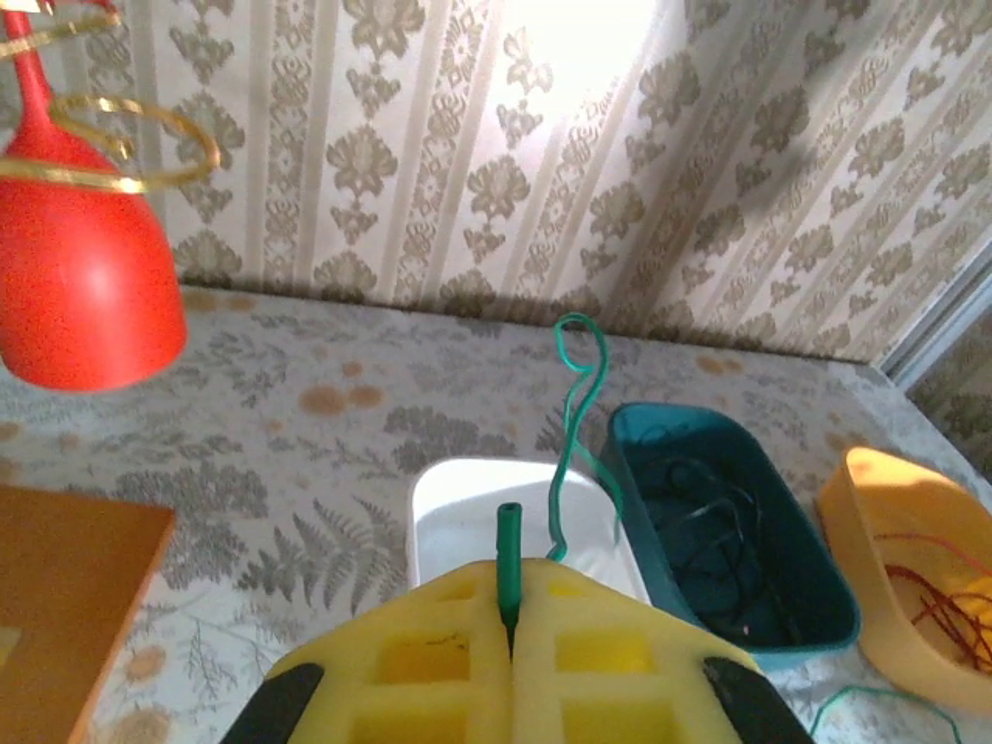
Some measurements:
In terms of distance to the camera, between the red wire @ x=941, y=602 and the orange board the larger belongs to the red wire.
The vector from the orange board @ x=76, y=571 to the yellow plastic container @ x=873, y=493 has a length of 28.5 inches.
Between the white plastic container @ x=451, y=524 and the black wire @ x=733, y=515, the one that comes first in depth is the white plastic container.
